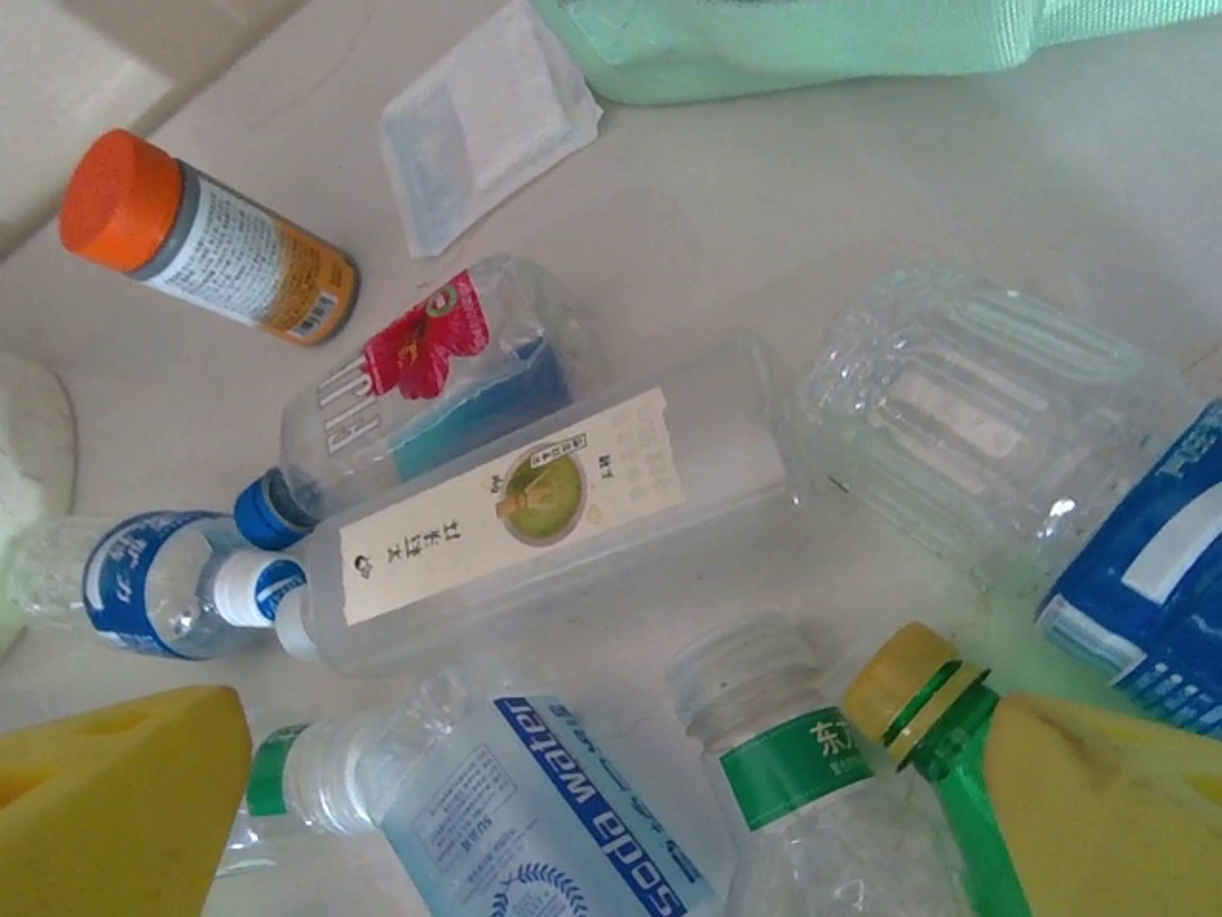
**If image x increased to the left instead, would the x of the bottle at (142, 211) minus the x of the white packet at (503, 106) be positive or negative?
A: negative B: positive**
B

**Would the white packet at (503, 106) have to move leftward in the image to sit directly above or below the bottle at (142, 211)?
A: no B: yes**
B

